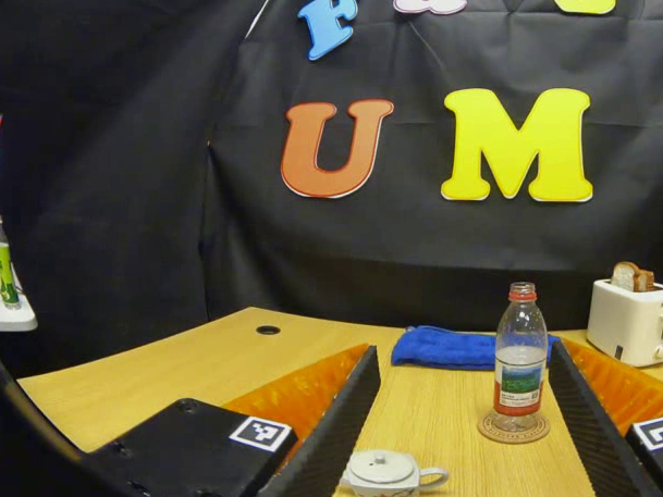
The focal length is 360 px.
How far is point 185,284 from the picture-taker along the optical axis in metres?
0.960

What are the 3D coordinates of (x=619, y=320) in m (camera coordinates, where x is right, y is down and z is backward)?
(0.475, 0.166, -0.438)

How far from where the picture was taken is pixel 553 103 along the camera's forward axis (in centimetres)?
60.1

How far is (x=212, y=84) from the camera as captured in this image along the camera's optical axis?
3.150 feet

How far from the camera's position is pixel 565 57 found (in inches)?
22.56

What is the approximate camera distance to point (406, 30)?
77.1 centimetres

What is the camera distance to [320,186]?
0.870 metres

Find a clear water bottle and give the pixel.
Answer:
(522,360)

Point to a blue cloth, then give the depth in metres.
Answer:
[442, 346], 0.631 metres

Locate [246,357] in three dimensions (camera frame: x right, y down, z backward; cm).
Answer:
(-17.7, 22.9, -62.3)

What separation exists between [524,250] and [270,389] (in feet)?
2.290

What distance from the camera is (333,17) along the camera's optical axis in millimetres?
888

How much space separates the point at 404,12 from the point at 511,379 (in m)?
1.028

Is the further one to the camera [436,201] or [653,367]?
[436,201]

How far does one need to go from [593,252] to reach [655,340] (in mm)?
286

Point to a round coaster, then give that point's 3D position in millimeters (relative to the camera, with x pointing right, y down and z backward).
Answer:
[515,429], at (196, 270, -340)

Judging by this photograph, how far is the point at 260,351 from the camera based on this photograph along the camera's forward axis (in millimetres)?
657

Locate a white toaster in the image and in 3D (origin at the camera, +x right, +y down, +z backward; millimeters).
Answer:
(636, 319), at (463, 154, -388)

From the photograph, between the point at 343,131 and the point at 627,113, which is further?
the point at 343,131

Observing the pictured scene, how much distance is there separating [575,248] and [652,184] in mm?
250

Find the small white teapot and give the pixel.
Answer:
(387, 476)

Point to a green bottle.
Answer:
(3, 263)
